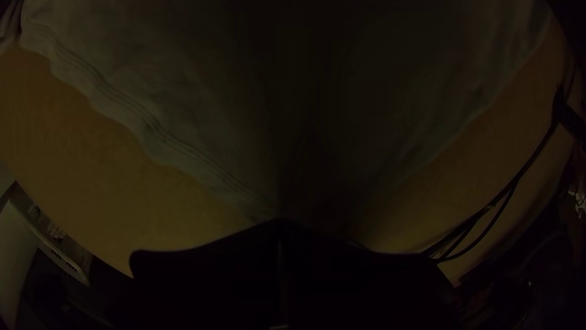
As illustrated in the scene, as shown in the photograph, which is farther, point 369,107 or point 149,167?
point 149,167

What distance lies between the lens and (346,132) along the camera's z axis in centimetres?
9.1

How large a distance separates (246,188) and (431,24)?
12.3 cm

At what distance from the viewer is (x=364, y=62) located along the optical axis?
0.234 ft

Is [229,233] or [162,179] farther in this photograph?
[229,233]

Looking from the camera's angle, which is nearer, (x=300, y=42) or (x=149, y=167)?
(x=300, y=42)

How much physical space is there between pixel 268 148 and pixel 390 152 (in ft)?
0.201

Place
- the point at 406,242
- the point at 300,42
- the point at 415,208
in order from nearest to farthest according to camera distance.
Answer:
1. the point at 300,42
2. the point at 415,208
3. the point at 406,242

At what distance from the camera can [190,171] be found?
104 mm

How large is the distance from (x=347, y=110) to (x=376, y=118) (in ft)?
0.050

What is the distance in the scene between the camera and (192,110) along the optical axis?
3.31 inches

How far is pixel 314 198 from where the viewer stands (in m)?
0.116

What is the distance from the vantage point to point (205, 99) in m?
0.081

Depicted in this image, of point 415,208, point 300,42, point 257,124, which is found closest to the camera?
point 300,42

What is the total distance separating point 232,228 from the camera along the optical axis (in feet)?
0.442

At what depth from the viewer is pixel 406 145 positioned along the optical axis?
9.4 centimetres

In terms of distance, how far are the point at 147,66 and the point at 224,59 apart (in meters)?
0.035

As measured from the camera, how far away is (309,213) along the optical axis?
11.5 centimetres

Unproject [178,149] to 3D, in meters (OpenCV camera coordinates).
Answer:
(-0.050, -0.009, 0.096)

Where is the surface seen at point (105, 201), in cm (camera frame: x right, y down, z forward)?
(-14.1, 2.7, 12.6)

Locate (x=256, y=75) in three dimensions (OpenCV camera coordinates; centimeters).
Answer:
(-0.9, -3.6, 7.6)

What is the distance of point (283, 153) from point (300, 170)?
1.3 centimetres

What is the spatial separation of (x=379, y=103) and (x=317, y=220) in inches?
2.86
